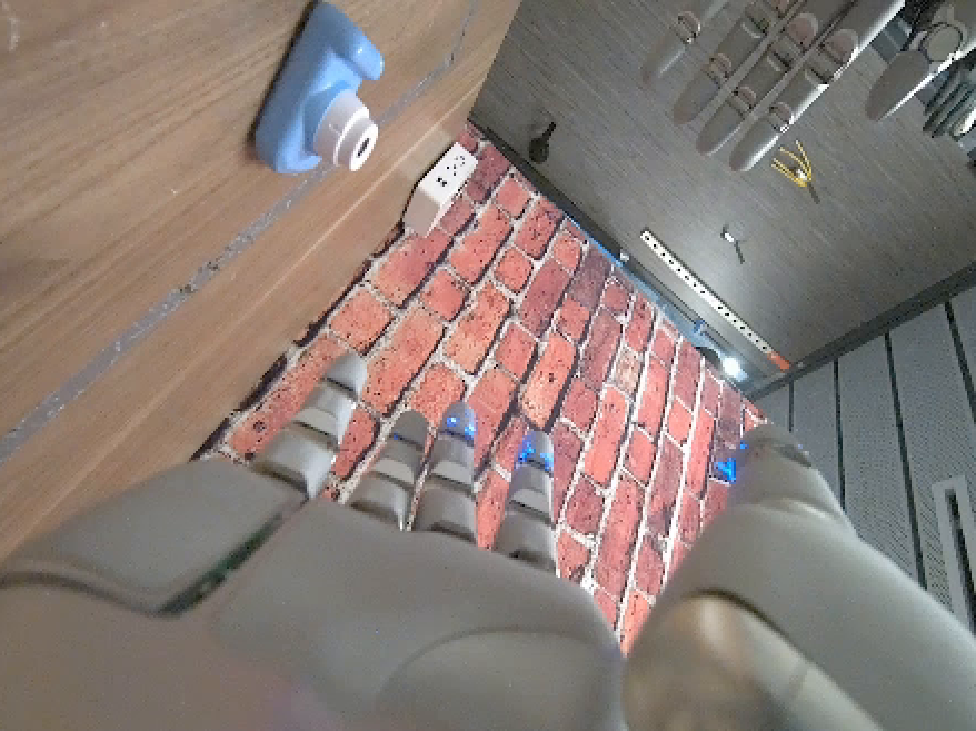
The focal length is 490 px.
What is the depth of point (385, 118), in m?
0.441
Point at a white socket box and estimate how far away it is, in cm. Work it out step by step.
Location: (441, 172)
Edges: (411, 229), (464, 150)
Size in the image = √((464 - 411)² + (229 - 150)²) = 95 px
Real size ≈ 14.6 cm
Distance = focal length · real size / size in the image = 490 · 14.6 / 95 = 75.3 cm
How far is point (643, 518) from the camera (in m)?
0.792
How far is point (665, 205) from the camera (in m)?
1.902
